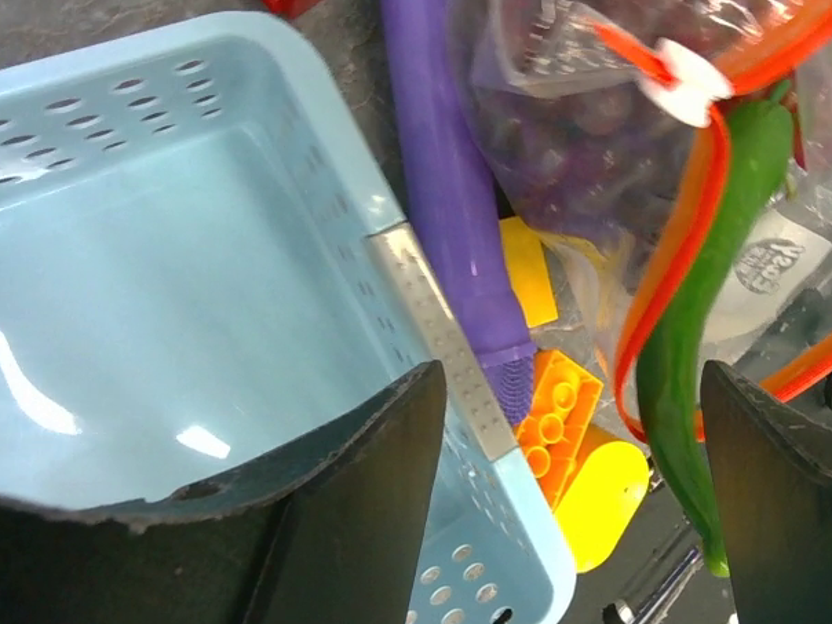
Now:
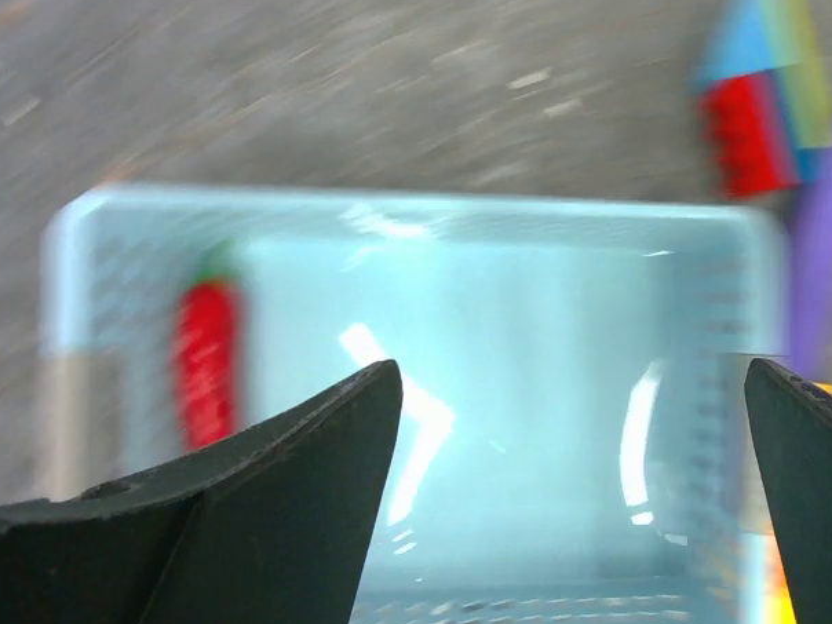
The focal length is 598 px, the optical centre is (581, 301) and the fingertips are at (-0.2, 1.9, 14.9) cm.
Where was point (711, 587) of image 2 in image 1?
[496, 521]
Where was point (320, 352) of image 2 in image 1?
out of view
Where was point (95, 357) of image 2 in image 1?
out of view
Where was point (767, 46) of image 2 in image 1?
out of view
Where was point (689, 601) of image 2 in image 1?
[478, 546]
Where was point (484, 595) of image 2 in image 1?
out of view
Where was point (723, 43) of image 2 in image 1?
out of view
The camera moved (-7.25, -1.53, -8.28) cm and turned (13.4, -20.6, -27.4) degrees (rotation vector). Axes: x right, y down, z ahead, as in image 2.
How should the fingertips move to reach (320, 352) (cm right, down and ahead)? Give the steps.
Same point in image 1: out of view, so can't triangulate
Estimated depth ~ 32.0 cm
Right of the camera = (x - centre x) * depth / focal length = (320 - 581) * 32.0 / 598 = -14.0 cm
Down from the camera = (y - centre y) * depth / focal length = (352 - 301) * 32.0 / 598 = 2.7 cm
Offset = (right, down, depth) - fingertips = (-14.0, 2.7, 32.0) - (-0.2, 1.9, 14.9) = (-13.8, 0.8, 17.1) cm
Would closing now pinch that exact spot? no
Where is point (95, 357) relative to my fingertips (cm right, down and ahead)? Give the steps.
Same point in image 1: out of view, so can't triangulate
Estimated depth ~ 25.1 cm
Right of the camera ~ -20.7 cm
Down from the camera ~ 2.4 cm
Offset = (right, down, depth) - fingertips = (-20.7, 2.4, 25.1) - (-0.2, 1.9, 14.9) = (-20.5, 0.5, 10.2) cm
Would closing now pinch that exact spot? no
